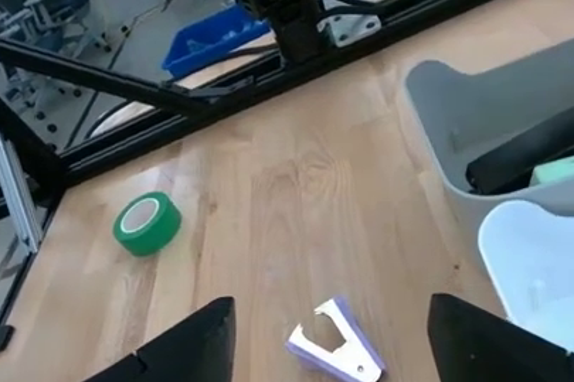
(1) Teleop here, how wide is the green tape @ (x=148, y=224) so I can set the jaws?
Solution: 2.3 in
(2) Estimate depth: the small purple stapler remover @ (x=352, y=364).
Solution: 9.9 in
